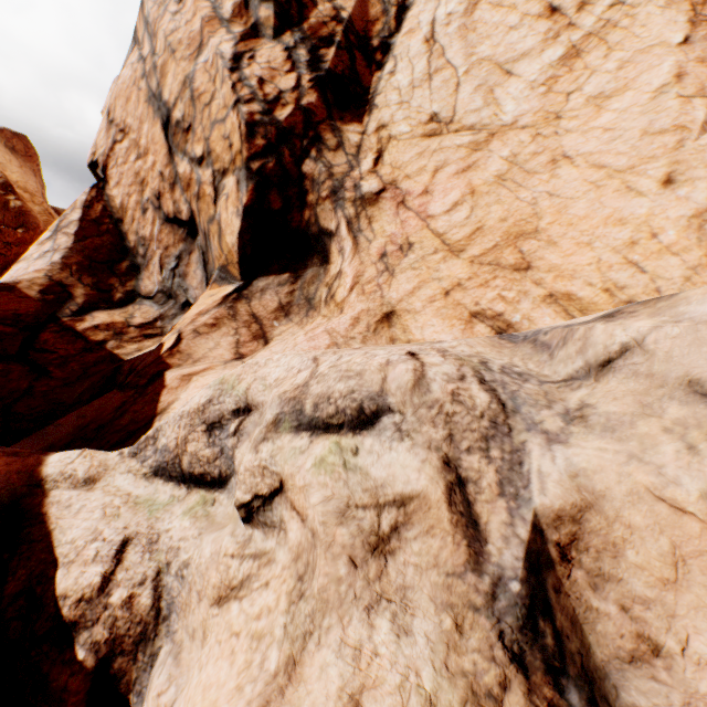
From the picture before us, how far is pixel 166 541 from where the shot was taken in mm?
4484

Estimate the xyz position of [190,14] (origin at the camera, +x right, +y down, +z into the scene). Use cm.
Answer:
(-626, -1301, 1359)

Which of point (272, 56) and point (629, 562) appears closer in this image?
point (629, 562)

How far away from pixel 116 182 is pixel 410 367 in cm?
2015

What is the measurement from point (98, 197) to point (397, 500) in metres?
20.9

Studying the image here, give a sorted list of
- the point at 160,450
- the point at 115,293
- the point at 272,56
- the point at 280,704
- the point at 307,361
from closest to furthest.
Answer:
the point at 280,704
the point at 307,361
the point at 160,450
the point at 272,56
the point at 115,293

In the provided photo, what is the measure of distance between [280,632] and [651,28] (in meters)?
14.7

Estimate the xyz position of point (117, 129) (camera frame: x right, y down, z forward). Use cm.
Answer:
(-1135, -1077, 1702)

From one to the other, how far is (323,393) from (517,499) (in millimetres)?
1829

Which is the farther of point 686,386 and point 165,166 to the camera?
point 165,166

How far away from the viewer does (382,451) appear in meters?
2.77

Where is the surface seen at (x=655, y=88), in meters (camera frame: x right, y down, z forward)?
(6.90, -6.04, 8.07)

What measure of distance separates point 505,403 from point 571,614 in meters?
1.27

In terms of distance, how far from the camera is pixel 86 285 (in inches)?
595

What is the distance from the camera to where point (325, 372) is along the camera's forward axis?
3.58m

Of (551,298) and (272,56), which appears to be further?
(272,56)

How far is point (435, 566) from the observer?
7.35 feet

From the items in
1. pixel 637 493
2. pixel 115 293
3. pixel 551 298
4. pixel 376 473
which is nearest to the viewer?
pixel 637 493

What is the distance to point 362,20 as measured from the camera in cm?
1313

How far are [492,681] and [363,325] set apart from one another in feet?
23.7

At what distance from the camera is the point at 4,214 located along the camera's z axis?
34875 millimetres

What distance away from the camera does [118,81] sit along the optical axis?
56.3ft

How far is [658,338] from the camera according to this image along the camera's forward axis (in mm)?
2084
